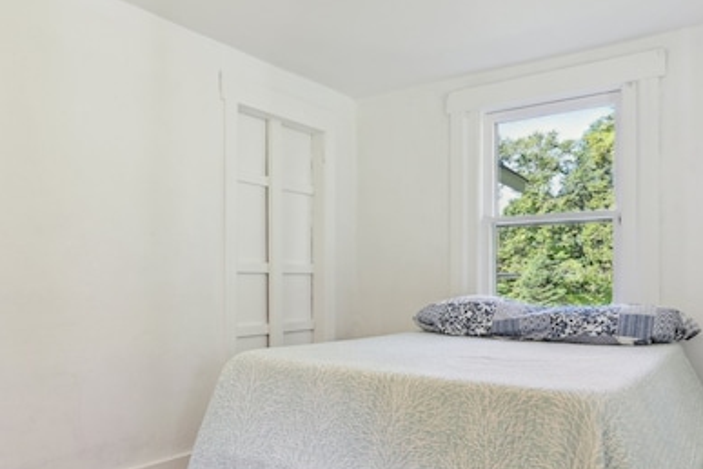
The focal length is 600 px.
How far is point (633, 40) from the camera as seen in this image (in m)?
3.31

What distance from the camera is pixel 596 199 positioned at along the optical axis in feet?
11.2

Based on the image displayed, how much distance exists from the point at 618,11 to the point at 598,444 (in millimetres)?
2303

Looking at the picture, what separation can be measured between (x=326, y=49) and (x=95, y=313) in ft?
6.06

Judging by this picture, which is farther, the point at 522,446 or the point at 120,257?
the point at 120,257

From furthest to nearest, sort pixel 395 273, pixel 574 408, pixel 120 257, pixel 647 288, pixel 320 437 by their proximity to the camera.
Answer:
pixel 395 273, pixel 647 288, pixel 120 257, pixel 320 437, pixel 574 408

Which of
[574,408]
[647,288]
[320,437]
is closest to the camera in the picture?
[574,408]

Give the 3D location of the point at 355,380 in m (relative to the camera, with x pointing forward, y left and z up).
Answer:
(1.82, -0.01, -0.45)

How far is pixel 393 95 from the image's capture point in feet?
13.4

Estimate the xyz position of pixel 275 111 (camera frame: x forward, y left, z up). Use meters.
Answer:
(3.55, 0.45, 0.70)

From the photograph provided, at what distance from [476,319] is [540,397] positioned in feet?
5.18

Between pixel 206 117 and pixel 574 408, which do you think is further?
pixel 206 117

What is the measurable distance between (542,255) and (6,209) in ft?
9.01

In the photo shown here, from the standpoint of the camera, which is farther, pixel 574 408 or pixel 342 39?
pixel 342 39

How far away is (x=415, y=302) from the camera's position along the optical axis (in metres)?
3.86

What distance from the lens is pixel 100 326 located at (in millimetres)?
2537

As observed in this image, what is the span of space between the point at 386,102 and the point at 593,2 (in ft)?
4.94

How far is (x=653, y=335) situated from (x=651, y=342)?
40 mm

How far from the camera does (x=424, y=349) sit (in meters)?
2.41

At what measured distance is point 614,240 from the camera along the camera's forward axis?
3.32 meters

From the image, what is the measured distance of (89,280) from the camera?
2511mm

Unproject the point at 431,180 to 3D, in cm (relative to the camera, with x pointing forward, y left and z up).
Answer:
(388, -49, 33)

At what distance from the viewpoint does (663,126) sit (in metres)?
3.18
